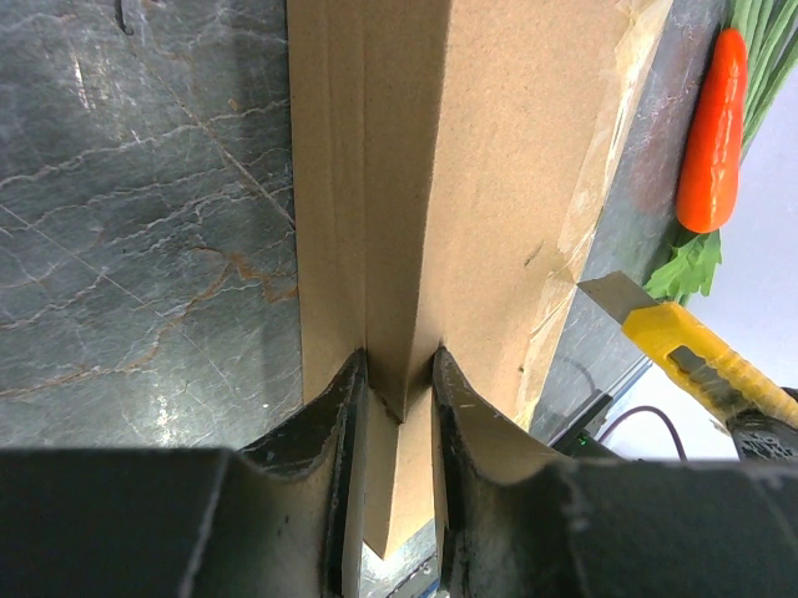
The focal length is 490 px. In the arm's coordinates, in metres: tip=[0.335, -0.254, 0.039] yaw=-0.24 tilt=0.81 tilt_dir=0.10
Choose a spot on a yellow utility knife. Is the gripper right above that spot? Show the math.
Yellow utility knife: at (696, 360)
Spot straight below the gripper: (329, 315)
Gap right in the picture ~ 0.073 m
Gap up in the picture ~ -0.005 m
Picture right, in the arm's axes = (cos(yaw), sin(yaw)) = (cos(-0.24), sin(-0.24)) = (0.971, -0.238)
Picture up, in the arm's axes = (-sin(yaw), cos(yaw)) = (0.238, 0.971)
Move = gap right * picture right + gap up * picture up = 0.073 * (0.971, -0.238) + (-0.005) * (0.238, 0.971) = (0.070, -0.022) m
Target = tip + move = (0.335, -0.254) + (0.070, -0.022) = (0.405, -0.276) m
Length of the move = sqrt(0.070**2 + (-0.022)**2) = 0.073 m
Lined up (within 0.02 m)? 0.073 >= 0.02, so no
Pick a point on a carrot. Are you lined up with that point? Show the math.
Carrot: at (711, 168)
Spot straight below the gripper: (329, 315)
Gap right in the picture ~ 0.341 m
Gap up in the picture ~ -0.032 m (measured in the arm's xy plane; from this camera angle, the point appears above the landing spot)
Picture right, in the arm's axes = (cos(yaw), sin(yaw)) = (cos(-0.24), sin(-0.24)) = (0.971, -0.238)
Picture up, in the arm's axes = (-sin(yaw), cos(yaw)) = (0.238, 0.971)
Move = gap right * picture right + gap up * picture up = 0.341 * (0.971, -0.238) + (-0.032) * (0.238, 0.971) = (0.323, -0.112) m
Target = tip + move = (0.335, -0.254) + (0.323, -0.112) = (0.658, -0.366) m
Length of the move = sqrt(0.323**2 + (-0.112)**2) = 0.342 m
Lined up (within 0.02 m)? 0.342 >= 0.02, so no
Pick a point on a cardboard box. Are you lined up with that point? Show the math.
Cardboard box: at (461, 125)
Spot straight below the gripper: (329, 315)
Gap right in the picture ~ -0.001 m
Gap up in the picture ~ 0.076 m
Picture right, in the arm's axes = (cos(yaw), sin(yaw)) = (cos(-0.24), sin(-0.24)) = (0.971, -0.238)
Picture up, in the arm's axes = (-sin(yaw), cos(yaw)) = (0.238, 0.971)
Move = gap right * picture right + gap up * picture up = -0.001 * (0.971, -0.238) + 0.076 * (0.238, 0.971) = (0.017, 0.074) m
Target = tip + move = (0.335, -0.254) + (0.017, 0.074) = (0.352, -0.180) m
Length of the move = sqrt(0.017**2 + 0.074**2) = 0.076 m
Lined up (within 0.02 m)? 0.076 >= 0.02, so no
